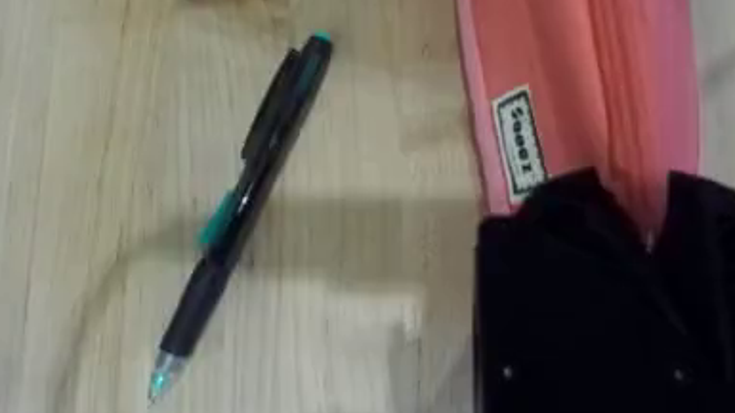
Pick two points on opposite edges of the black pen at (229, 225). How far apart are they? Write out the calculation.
Actual size ~ 14.7 cm
Endpoints: (149, 398), (320, 33)
Size in the image = sqrt((320 - 149)**2 + (398 - 33)**2) = 403 px
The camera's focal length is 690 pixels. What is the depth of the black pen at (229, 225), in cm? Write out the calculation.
Distance = focal length * actual size / size in the image = 690 * 14.7 / 403 = 25.2 cm
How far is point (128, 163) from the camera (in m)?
0.266
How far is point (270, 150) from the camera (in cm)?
26.4
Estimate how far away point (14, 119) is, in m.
0.268
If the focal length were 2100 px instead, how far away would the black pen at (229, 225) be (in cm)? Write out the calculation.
Distance = focal length * actual size / size in the image = 2100 * 14.7 / 403 = 76.6 cm
